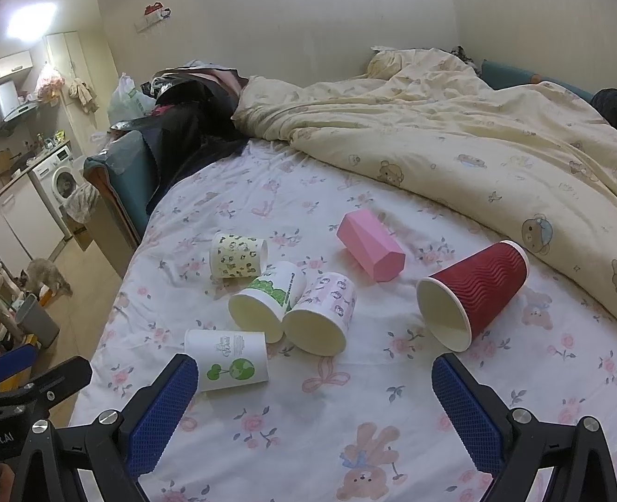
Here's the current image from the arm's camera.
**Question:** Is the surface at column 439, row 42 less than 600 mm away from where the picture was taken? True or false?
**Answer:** False

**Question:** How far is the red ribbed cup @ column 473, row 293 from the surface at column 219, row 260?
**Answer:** 310 mm

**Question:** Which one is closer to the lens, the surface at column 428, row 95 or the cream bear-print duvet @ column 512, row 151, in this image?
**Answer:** The cream bear-print duvet @ column 512, row 151

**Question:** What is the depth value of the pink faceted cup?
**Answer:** 353 mm

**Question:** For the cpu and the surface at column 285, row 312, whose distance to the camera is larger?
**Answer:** Can't see any cpu

